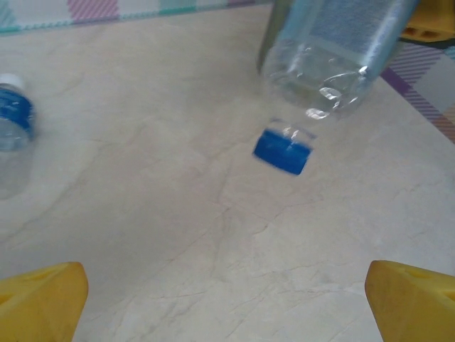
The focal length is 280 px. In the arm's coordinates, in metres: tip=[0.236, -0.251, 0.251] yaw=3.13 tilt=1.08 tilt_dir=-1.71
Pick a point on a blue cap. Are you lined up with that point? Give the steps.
Blue cap: at (288, 154)
Where the gripper would land, going straight down: (173, 336)
Offset right in the image ≈ 0.044 m
Offset up in the image ≈ 0.077 m
Image right, in the arm's axes = (cos(yaw), sin(yaw)) = (cos(3.13), sin(3.13)) = (-1.000, 0.012)
Image up, in the arm's axes = (-sin(yaw), cos(yaw)) = (-0.012, -1.000)
Move = offset right * image right + offset up * image up = 0.044 * (-1.000, 0.012) + 0.077 * (-0.012, -1.000) = (-0.045, -0.076) m
Target = tip + move = (0.236, -0.251) + (-0.045, -0.076) = (0.191, -0.327) m
Length of the move = sqrt((-0.045)^2 + (-0.076)^2) = 0.088 m
Lined up (within 0.02 m)? 0.088 >= 0.02, so no
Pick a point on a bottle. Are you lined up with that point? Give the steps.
Bottle: at (16, 107)
Where the gripper would land, going straight down: (173, 336)
Offset right in the image ≈ -0.204 m
Offset up in the image ≈ 0.221 m
Image right, in the arm's axes = (cos(yaw), sin(yaw)) = (cos(3.13), sin(3.13)) = (-1.000, 0.012)
Image up, in the arm's axes = (-sin(yaw), cos(yaw)) = (-0.012, -1.000)
Move = offset right * image right + offset up * image up = -0.204 * (-1.000, 0.012) + 0.221 * (-0.012, -1.000) = (0.201, -0.223) m
Target = tip + move = (0.236, -0.251) + (0.201, -0.223) = (0.437, -0.474) m
Length of the move = sqrt(0.201^2 + (-0.223)^2) = 0.300 m
Lined up (within 0.02 m)? 0.300 >= 0.02, so no
